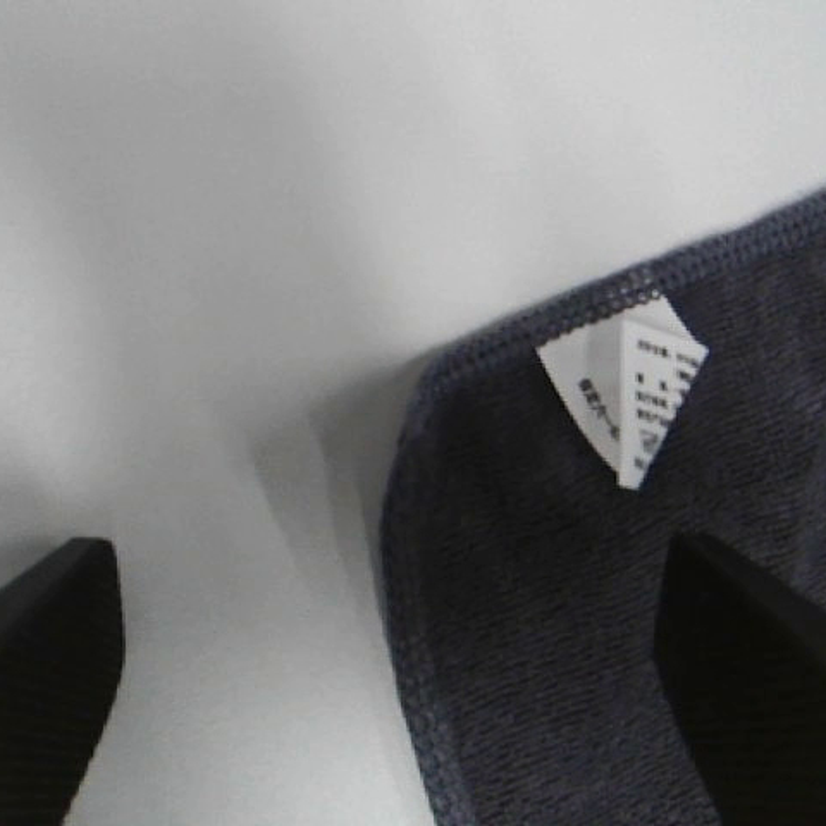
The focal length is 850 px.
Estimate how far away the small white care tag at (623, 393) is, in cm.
15.5
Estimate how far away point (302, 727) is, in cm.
13.7
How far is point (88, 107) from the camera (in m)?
0.13
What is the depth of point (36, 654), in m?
0.09
